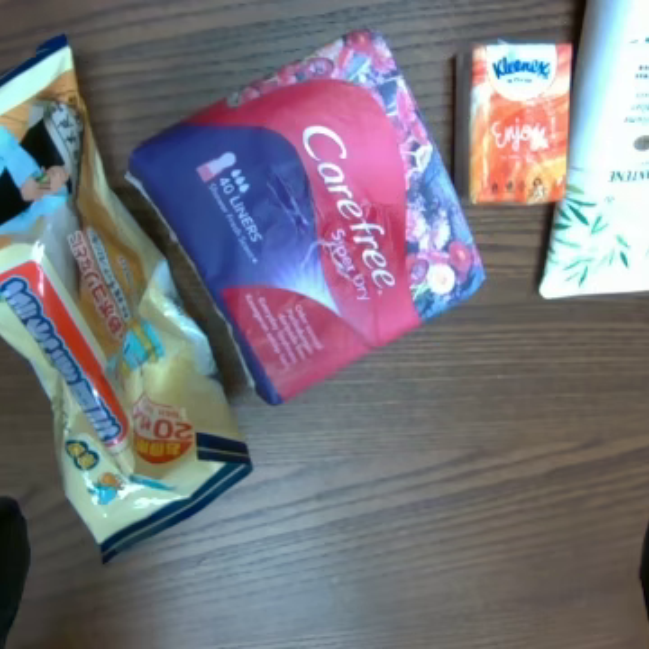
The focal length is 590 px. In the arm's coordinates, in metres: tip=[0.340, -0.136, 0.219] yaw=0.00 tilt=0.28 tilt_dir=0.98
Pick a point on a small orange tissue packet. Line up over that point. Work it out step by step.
Small orange tissue packet: pixel (511, 74)
Spot straight below the gripper: (264, 316)
Error right in the picture: about 0.121 m
Error up in the picture: about 0.111 m
Picture right, in the arm's axes = (cos(yaw), sin(yaw)) = (cos(0.00), sin(0.00)) = (1.000, 0.000)
Picture up, in the arm's axes = (-sin(yaw), cos(yaw)) = (0.000, 1.000)
Move = error right * picture right + error up * picture up = 0.121 * (1.000, 0.000) + 0.111 * (0.000, 1.000) = (0.121, 0.111) m
Goal = tip + move = (0.340, -0.136) + (0.121, 0.111) = (0.461, -0.025) m
Distance to move = sqrt(0.121^2 + 0.111^2) = 0.164 m
Lined up already (within 0.02 m)? 0.164 >= 0.02, so no
